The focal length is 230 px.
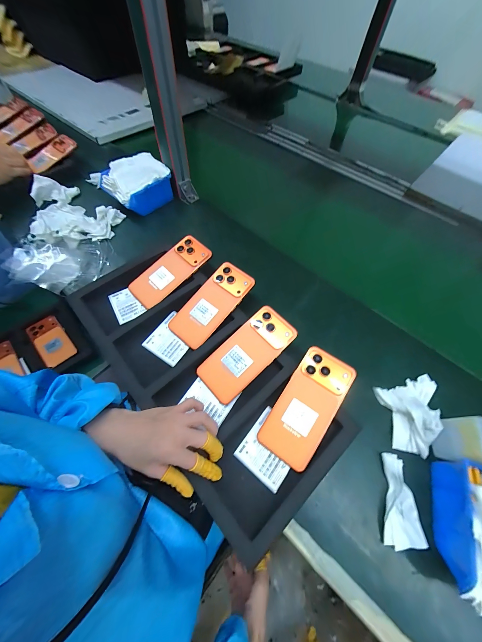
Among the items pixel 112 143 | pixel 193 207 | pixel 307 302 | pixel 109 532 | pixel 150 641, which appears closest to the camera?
pixel 150 641

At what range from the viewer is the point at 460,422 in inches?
11.98

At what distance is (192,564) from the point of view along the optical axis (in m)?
0.276

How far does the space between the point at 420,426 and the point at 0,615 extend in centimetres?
44.5

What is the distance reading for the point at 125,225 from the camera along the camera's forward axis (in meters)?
0.544

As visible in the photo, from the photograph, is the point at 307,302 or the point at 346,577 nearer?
the point at 346,577

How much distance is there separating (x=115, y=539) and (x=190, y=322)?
27.7 centimetres

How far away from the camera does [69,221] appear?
511 mm

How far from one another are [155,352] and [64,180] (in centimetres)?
52.2

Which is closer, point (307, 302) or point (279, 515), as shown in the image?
point (279, 515)

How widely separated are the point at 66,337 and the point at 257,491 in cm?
61.3

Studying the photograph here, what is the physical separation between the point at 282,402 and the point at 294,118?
4.068ft

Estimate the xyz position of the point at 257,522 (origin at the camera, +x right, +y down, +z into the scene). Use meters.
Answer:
(0.020, 0.245, 0.282)

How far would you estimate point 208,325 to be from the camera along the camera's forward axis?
401mm

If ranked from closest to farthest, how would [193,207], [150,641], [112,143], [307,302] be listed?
[150,641], [307,302], [193,207], [112,143]

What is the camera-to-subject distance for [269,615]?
573 mm

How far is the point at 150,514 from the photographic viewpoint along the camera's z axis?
0.298 meters

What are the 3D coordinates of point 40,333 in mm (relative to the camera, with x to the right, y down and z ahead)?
(-535, 33, 618)

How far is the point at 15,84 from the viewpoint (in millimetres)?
743

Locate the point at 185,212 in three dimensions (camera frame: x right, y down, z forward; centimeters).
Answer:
(-14.2, -27.5, 58.9)

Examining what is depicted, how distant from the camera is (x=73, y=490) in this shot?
0.215 metres

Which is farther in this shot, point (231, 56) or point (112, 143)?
point (231, 56)

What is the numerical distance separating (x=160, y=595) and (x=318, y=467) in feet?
0.687
